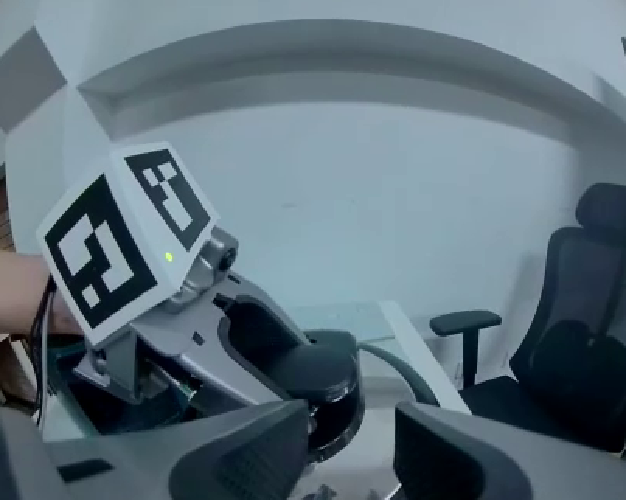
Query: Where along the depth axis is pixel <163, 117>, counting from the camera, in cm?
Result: 64.1
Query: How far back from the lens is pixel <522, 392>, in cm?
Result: 51.4
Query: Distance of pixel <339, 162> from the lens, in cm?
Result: 65.7
